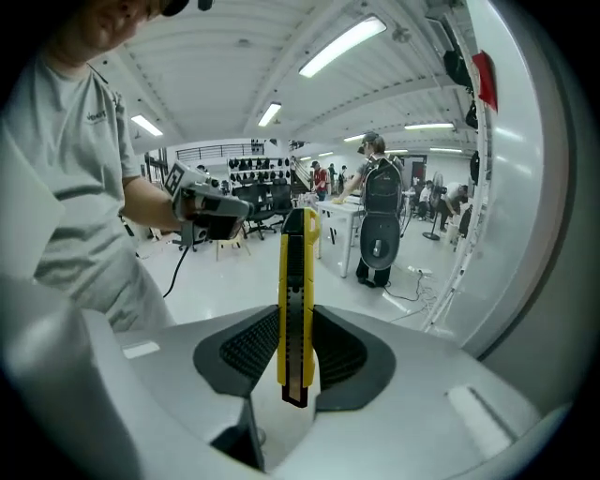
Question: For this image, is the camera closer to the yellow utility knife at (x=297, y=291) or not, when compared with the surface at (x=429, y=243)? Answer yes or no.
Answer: Yes

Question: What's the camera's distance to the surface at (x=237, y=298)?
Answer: 131.1 cm

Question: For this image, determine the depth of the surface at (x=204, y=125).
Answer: 280.0 cm

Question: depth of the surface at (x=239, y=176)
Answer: 388.8 cm

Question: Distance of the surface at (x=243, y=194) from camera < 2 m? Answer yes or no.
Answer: No

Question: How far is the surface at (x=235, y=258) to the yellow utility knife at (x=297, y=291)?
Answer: 221.4 cm

